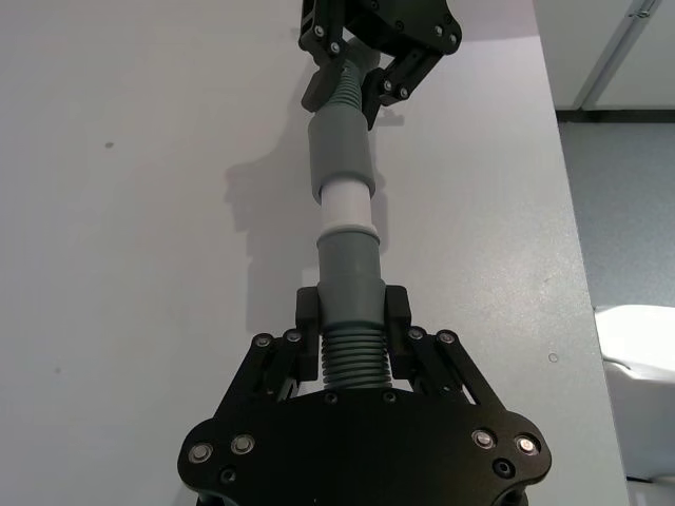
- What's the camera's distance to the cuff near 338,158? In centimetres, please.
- Roughly 17.7cm.
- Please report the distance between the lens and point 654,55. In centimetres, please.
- It's about 120.2cm away.
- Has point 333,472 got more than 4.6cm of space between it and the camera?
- Yes
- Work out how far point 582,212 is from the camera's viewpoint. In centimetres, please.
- Roughly 125.9cm.
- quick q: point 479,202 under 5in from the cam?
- No
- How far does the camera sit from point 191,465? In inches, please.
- 3.8in or so.
